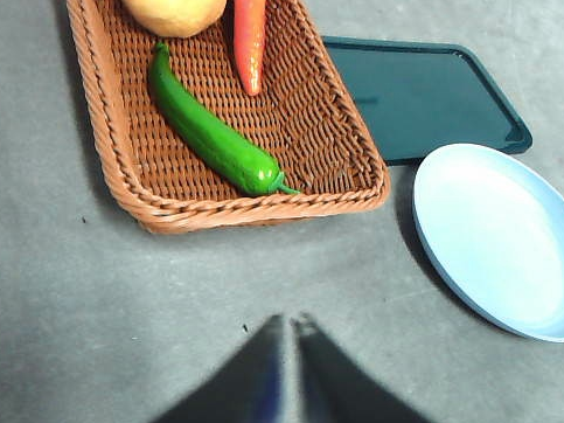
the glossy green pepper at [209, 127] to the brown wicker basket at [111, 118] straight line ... 2.9 inches
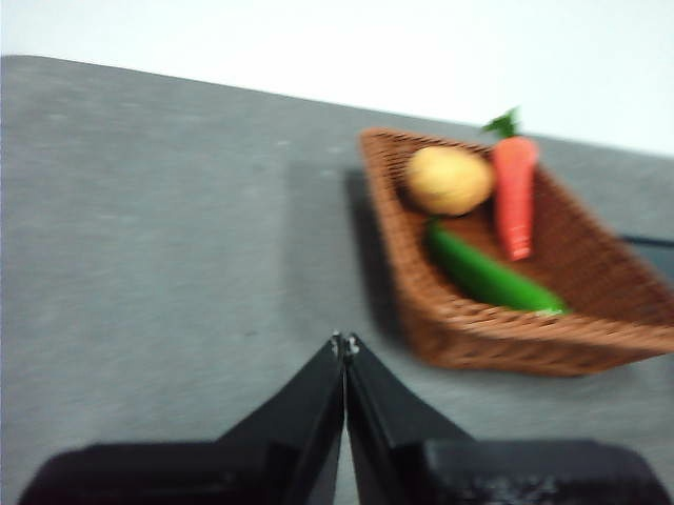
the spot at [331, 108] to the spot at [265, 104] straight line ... 3.8 inches
